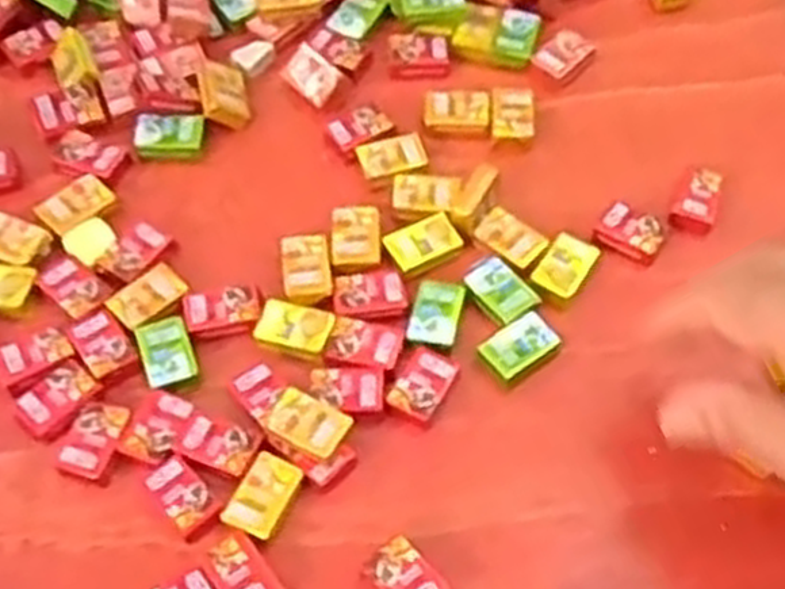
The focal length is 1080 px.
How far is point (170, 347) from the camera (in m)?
0.364
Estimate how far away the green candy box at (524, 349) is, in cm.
37.6
